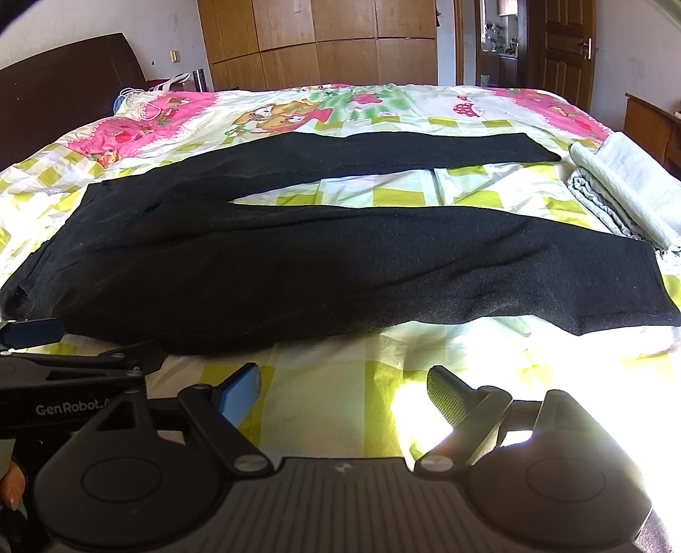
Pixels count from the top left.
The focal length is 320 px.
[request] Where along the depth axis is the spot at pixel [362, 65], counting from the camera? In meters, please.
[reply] The camera is 1.792 meters from the spot at pixel [362, 65].
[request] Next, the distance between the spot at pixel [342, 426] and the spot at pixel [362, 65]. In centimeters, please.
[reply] About 233.7 centimeters.
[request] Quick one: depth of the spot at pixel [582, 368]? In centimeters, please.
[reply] That's 16.7 centimeters.
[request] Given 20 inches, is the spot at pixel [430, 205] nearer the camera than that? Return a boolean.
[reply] true
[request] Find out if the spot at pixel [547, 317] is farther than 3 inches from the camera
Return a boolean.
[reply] true
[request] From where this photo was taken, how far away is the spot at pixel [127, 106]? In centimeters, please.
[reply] Close to 90.7 centimeters.
